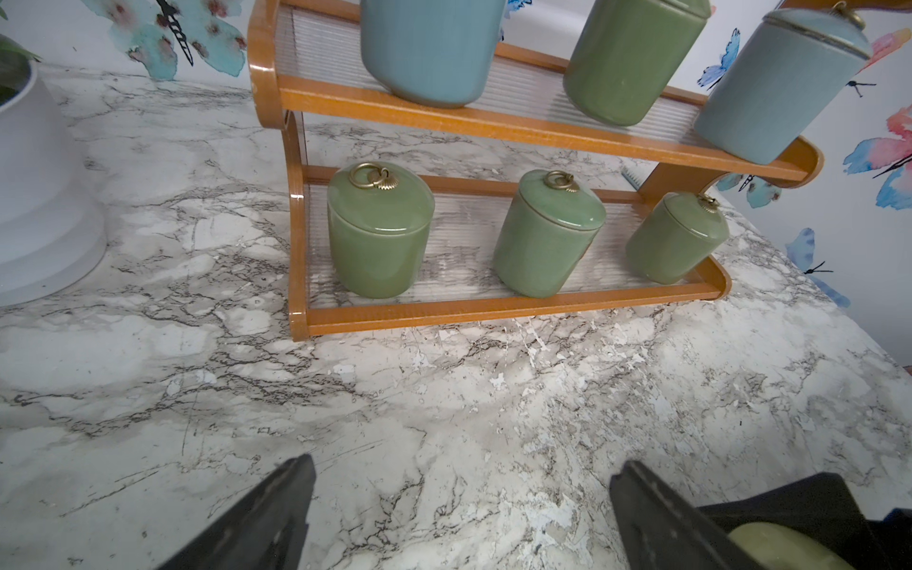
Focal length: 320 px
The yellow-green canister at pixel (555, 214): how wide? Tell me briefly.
Close to 7.3 cm.

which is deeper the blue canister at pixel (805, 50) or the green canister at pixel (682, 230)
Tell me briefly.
Probably the green canister.

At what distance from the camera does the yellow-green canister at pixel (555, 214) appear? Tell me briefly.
It's about 25.2 cm away.

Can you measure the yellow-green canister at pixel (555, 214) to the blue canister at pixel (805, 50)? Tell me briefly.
21.6 cm or so.

